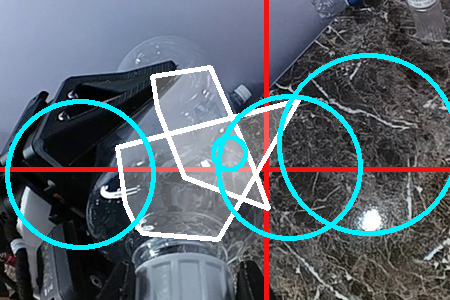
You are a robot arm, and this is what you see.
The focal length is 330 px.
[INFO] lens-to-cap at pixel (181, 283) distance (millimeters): 78
